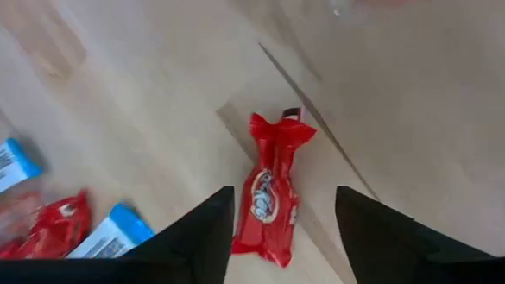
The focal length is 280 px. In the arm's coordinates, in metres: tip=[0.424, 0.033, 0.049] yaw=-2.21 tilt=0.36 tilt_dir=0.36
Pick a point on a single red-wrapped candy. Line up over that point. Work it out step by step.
Single red-wrapped candy: at (270, 203)
Spot straight below the gripper: (311, 174)
Offset right in the image ≈ -0.018 m
Offset up in the image ≈ -0.014 m
Image right, in the arm's axes = (cos(yaw), sin(yaw)) = (cos(-2.21), sin(-2.21)) = (-0.597, -0.803)
Image up, in the arm's axes = (-sin(yaw), cos(yaw)) = (0.803, -0.597)
Move = offset right * image right + offset up * image up = -0.018 * (-0.597, -0.803) + (-0.014) * (0.803, -0.597) = (0.000, 0.023) m
New position = tip + move = (0.424, 0.033) + (0.000, 0.023) = (0.424, 0.056) m
Length of the move = sqrt(0.000^2 + 0.023^2) = 0.023 m
Already lined up (within 0.02 m)? 0.023 >= 0.02, so no
